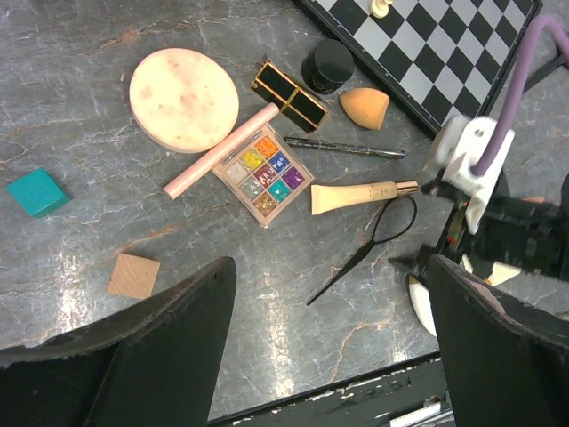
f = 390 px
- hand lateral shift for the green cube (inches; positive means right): -8.1
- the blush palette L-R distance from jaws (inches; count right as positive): -2.6
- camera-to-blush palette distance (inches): 14.1
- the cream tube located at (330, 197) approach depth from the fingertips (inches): 6.9
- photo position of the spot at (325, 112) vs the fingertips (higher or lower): higher
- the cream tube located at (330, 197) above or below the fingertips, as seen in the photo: above
